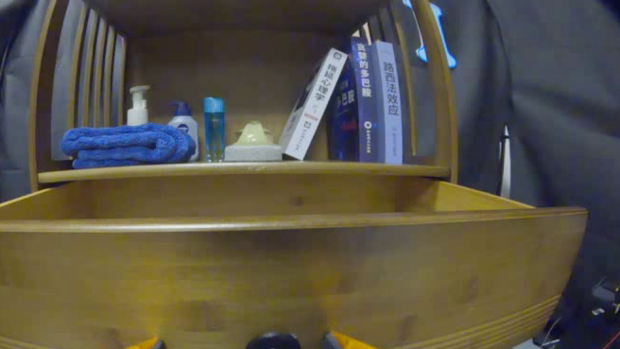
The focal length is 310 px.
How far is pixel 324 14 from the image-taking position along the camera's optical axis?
60.3 centimetres

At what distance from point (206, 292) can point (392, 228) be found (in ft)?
0.30

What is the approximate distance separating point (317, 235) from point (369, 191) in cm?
33.6

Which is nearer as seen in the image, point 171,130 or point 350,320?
point 350,320

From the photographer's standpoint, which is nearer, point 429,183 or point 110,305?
point 110,305

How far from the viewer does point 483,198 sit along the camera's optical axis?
0.945ft

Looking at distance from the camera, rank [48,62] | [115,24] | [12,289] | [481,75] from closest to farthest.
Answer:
[12,289] → [48,62] → [115,24] → [481,75]

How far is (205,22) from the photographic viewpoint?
0.60 meters

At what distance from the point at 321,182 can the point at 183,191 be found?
0.627 ft

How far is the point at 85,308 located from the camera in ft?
0.35

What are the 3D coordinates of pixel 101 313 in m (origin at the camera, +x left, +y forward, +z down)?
(0.099, 0.110, 0.075)

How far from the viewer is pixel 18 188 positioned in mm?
503

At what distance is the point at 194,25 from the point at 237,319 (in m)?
0.71

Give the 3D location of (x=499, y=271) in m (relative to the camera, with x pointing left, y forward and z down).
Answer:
(-0.129, 0.167, 0.063)

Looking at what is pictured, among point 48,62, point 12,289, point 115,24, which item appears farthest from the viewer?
point 115,24

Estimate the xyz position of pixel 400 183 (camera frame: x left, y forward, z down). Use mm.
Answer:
(-139, 464, 11)

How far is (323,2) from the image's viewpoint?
545mm

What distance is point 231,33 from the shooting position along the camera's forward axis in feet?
2.17

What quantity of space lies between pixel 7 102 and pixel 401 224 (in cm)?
90.4

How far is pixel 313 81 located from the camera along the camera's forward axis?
0.57m

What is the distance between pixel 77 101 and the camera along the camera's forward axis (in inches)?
14.58

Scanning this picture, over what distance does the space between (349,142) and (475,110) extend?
616 millimetres

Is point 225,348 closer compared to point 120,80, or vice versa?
point 225,348
